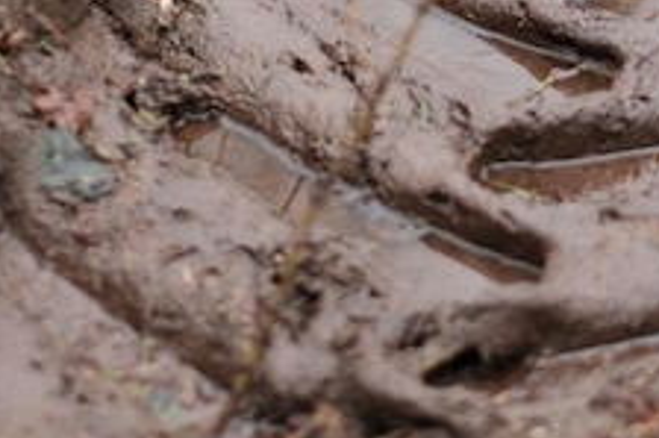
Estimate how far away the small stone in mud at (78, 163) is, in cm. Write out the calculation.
Endpoints: (38, 172), (112, 172)
Physical span ≈ 12.6 cm
Span in pixels = 112 − 38 = 74 px
Focal length ≈ 1890 px
Depth = focal length × physical span / span in pixels = 1890 × 12.6 / 74 = 321.8 cm
